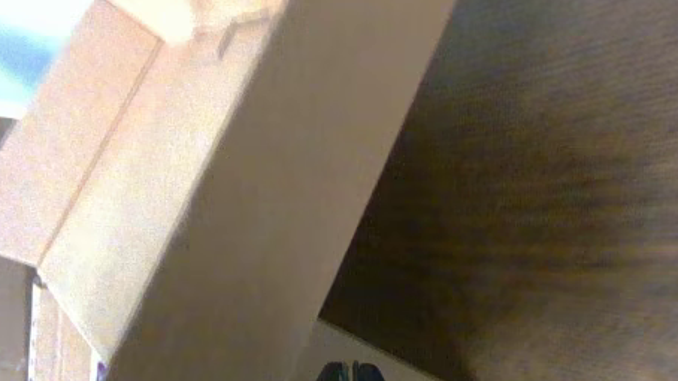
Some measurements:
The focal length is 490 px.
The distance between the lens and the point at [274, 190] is 9.9 centimetres.
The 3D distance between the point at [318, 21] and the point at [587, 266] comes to 10.3 centimetres.
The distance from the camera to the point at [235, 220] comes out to 9.5 centimetres.
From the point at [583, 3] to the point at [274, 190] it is 11.3 centimetres.
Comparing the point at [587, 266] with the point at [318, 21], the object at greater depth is the point at [587, 266].
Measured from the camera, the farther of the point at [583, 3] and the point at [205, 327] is the point at [583, 3].
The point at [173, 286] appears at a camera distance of 8.9 centimetres.
